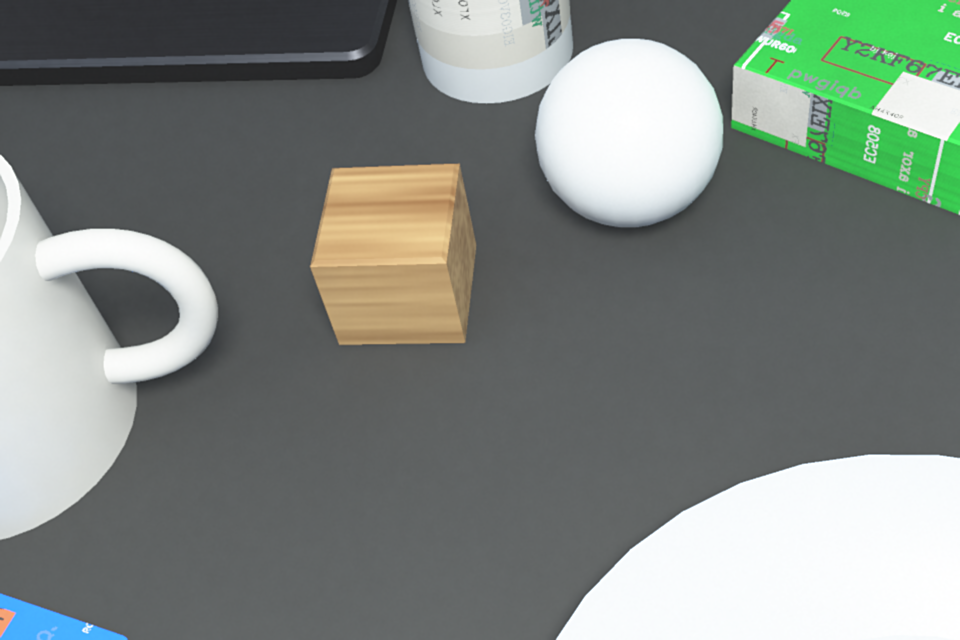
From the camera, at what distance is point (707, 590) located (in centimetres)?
28.1

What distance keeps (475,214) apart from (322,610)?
138 mm

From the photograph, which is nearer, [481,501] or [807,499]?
[807,499]

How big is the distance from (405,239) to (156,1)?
19.3cm

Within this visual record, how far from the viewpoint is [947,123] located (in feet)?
1.125

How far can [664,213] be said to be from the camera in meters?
0.348

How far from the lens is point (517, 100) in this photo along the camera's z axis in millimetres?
415

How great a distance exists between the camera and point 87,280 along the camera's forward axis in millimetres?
389

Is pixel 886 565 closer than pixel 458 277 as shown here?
Yes

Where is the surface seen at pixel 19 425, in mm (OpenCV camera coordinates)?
(-117, 27, 307)

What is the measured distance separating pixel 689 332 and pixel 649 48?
0.081m

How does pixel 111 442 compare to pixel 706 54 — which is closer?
pixel 111 442

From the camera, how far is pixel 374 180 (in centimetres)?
34.5

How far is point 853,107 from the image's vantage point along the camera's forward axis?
353mm

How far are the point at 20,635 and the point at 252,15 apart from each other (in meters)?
0.238

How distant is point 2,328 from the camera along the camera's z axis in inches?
11.40

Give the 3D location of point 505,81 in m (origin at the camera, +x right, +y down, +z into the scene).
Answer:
(0.009, -0.081, 0.408)

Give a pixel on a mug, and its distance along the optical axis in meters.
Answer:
[75, 354], 0.318 meters
